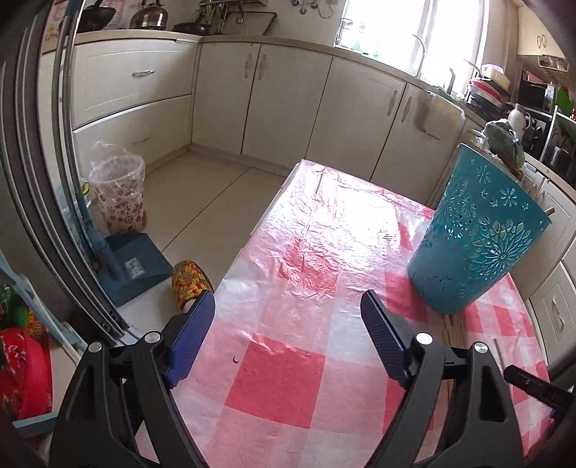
viewer distance to the surface at (x=126, y=77) - 569 mm
depth to the pink checked tablecloth seen at (x=288, y=378) - 124 mm
less depth (the surface at (x=351, y=278) vs the surface at (x=241, y=168)) - the surface at (x=351, y=278)
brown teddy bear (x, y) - not in frame
patterned slipper pixel - (x=189, y=284)
blue dustpan (x, y) - (x=133, y=266)
lined bin position in the image - (x=119, y=194)
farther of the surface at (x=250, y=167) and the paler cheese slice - not in frame
